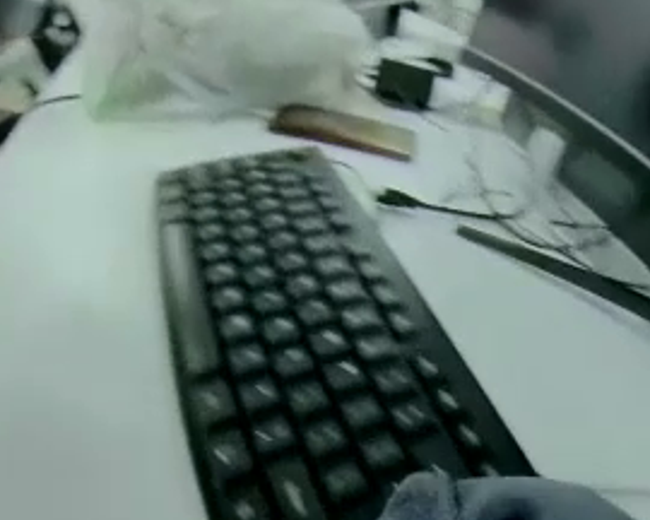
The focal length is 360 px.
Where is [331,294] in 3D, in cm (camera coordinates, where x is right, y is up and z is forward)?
(0.3, -1.7, 18.4)

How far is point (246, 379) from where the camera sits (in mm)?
152

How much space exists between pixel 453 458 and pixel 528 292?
0.16 meters

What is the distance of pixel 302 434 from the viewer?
0.13m

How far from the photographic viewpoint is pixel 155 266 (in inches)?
8.98

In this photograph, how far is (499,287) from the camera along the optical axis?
23.5 cm

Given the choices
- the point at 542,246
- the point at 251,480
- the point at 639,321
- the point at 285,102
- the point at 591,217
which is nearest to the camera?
the point at 251,480

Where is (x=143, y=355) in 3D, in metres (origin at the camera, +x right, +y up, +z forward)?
(-0.093, -0.043, 0.181)

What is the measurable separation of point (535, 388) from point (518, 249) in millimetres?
135

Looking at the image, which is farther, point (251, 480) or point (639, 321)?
point (639, 321)

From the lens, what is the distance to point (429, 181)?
337mm

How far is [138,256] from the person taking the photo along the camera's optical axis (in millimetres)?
235

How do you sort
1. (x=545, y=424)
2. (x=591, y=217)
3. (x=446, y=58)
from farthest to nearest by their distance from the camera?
(x=446, y=58) > (x=591, y=217) > (x=545, y=424)

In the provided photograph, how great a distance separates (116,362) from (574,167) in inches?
17.75

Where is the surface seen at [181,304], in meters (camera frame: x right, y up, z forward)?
(-0.070, -0.019, 0.183)

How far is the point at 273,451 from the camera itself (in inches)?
5.01

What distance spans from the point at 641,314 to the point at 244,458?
302 millimetres

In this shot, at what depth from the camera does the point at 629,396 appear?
16.7cm

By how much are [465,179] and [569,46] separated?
15.3 cm

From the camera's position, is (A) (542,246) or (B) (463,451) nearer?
(B) (463,451)

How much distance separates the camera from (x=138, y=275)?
8.76 inches

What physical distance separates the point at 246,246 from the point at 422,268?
0.371ft

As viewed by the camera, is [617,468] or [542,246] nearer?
[617,468]
